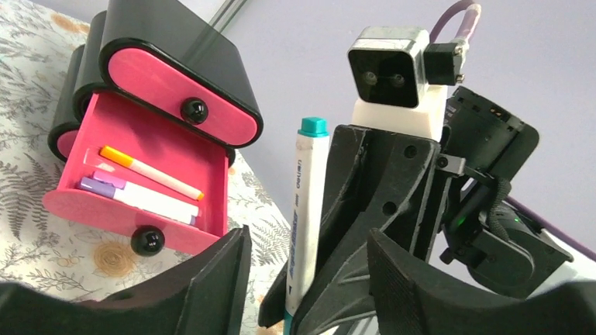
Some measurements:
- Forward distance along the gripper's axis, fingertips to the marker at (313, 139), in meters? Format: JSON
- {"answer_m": 0.018}
